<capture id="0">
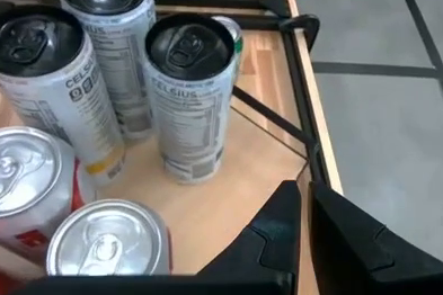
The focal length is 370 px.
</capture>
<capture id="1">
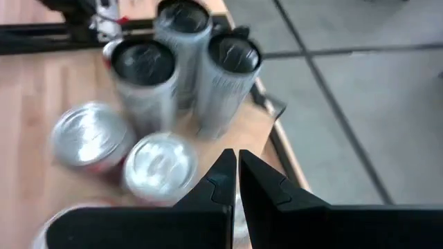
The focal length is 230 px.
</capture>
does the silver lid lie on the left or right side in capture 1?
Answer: left
